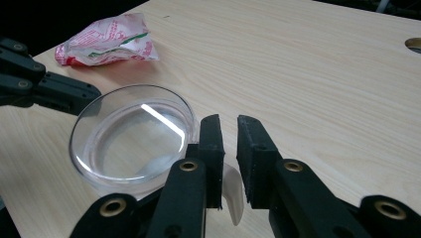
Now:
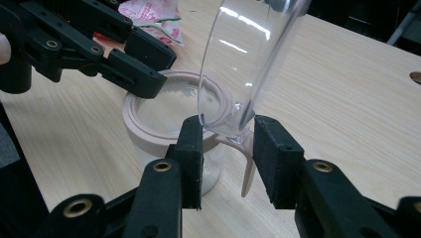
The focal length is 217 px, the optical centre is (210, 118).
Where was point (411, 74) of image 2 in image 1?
[407, 42]
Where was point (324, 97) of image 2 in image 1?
[314, 87]
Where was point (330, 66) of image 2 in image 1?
[317, 50]
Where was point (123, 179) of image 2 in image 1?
hidden
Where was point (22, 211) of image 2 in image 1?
out of view
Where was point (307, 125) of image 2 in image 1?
[299, 123]
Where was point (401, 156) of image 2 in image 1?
[406, 140]
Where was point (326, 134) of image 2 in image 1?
[320, 129]
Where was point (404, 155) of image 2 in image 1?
[409, 138]
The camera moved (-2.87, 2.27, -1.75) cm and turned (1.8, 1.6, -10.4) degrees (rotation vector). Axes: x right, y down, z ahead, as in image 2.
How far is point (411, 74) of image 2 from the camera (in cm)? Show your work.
Same point in image 1: (407, 42)
Lens distortion: small
Without the rotation = (407, 42) rotated by (-1.8, -1.6, 10.4) degrees = (404, 86)
Disparity in y = 86 - 74 = 12 px
Pixels from centre = 86 - 118 = -32 px
Depth = (focal length × move down - pixels from centre × move ahead) / disparity = (217 × 2.27 - (-32) × (-1.75)) / 12 = (492.59 - 56) / 12 = 436.59 / 12 = 36.4 cm
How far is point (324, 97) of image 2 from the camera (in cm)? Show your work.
Same point in image 1: (314, 87)
Lens distortion: small
Without the rotation = (314, 87) rotated by (-1.8, -1.6, 10.4) degrees = (310, 113)
Disparity in y = 113 - 97 = 16 px
Pixels from centre = 113 - 118 = -5 px
Depth = (focal length × move down - pixels from centre × move ahead) / disparity = (217 × 2.27 - (-5) × (-1.75)) / 16 = (492.59 - 8.75) / 16 = 483.84 / 16 = 30.2 cm
